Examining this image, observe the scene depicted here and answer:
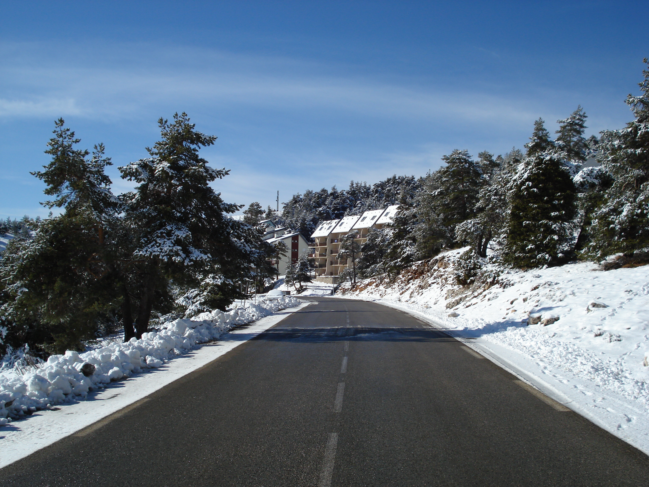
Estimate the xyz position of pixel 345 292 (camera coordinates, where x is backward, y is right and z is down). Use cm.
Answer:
(-7131, 373, 842)

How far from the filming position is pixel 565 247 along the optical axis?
2117 cm

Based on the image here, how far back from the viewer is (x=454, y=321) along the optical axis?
19.5m

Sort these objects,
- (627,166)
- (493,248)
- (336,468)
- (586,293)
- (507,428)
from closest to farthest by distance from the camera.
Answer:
(336,468) → (507,428) → (586,293) → (627,166) → (493,248)

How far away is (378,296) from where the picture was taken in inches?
2109

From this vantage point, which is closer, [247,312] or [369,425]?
[369,425]

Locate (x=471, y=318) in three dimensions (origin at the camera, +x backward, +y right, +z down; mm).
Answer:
(-19516, 6967, 3581)

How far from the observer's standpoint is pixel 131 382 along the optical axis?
8117 millimetres

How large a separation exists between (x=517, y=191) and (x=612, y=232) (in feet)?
24.7

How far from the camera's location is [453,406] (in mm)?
6336

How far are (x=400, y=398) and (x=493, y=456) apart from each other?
2.30m

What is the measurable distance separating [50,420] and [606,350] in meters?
11.4

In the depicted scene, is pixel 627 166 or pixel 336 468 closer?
pixel 336 468

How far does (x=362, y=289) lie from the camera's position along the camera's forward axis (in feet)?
212

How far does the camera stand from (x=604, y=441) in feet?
16.6

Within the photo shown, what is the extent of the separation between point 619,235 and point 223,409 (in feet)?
54.3

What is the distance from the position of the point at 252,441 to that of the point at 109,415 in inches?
99.8

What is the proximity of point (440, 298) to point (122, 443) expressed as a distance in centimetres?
2927

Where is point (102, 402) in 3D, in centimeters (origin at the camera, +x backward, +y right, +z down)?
(-672, -363, 261)

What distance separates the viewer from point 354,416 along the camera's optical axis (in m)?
5.81

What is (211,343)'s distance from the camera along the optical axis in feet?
43.7

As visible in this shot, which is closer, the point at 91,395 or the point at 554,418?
the point at 554,418

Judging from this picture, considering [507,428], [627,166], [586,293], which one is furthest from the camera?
[627,166]
